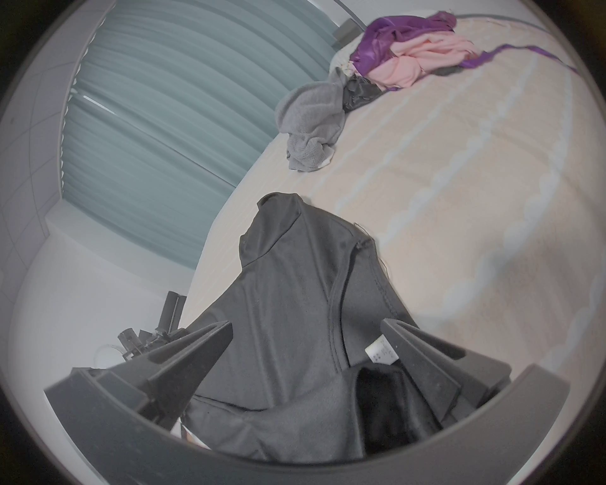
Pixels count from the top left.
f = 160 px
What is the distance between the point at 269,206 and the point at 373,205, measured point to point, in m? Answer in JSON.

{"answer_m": 0.178}

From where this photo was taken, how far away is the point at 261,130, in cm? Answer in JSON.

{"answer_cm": 122.5}

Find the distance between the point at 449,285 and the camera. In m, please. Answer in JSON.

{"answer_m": 0.082}

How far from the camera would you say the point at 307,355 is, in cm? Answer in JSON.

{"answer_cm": 13.1}

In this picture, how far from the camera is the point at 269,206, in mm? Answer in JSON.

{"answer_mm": 275}

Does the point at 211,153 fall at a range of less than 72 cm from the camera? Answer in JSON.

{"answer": false}

